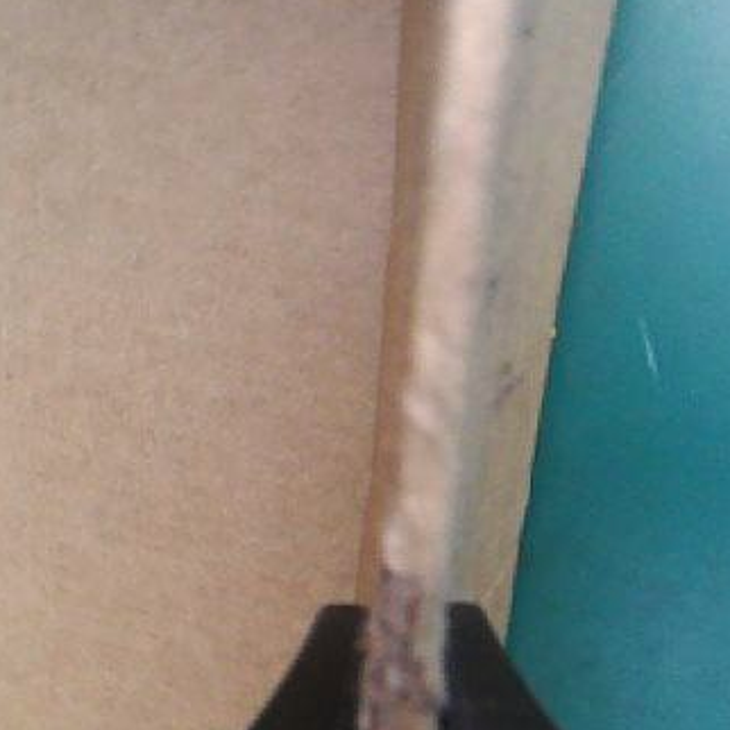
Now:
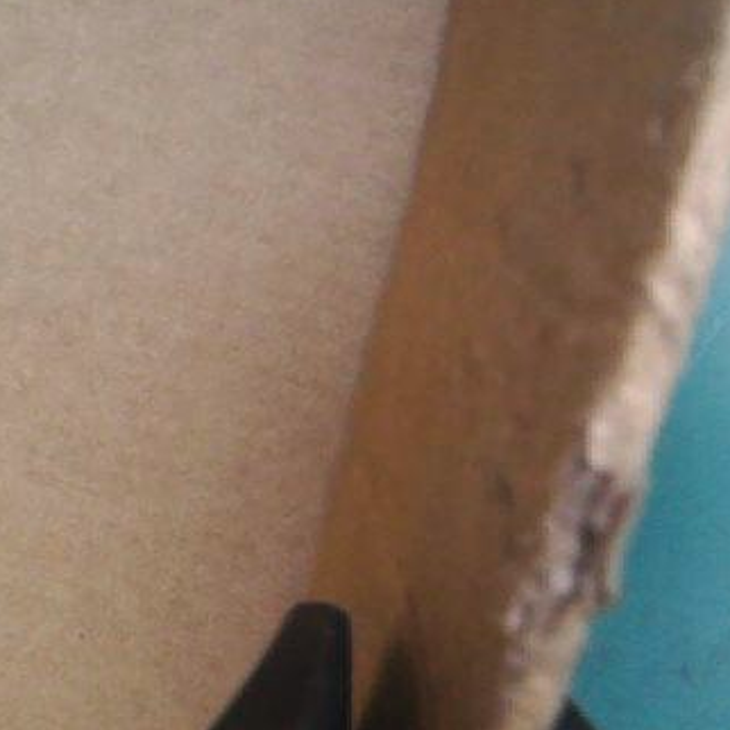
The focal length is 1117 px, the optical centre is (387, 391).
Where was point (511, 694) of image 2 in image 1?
moved
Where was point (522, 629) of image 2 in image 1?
moved
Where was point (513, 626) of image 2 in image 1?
moved
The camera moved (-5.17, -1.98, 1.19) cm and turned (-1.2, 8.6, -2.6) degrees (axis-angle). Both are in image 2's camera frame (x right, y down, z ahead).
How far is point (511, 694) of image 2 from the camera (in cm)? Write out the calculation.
Match in image 1: it moved, so can't triangulate
Depth ≈ 7.8 cm
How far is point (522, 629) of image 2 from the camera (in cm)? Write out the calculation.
Match in image 1: it moved, so can't triangulate
Depth ≈ 7.9 cm
